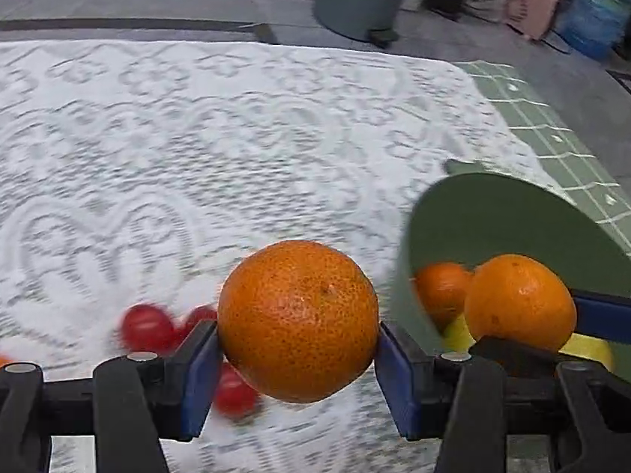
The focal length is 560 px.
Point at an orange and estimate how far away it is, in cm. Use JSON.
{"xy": [297, 319], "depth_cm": 13.4}
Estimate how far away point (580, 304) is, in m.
0.20
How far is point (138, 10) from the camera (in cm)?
139.7
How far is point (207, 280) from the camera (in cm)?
34.3
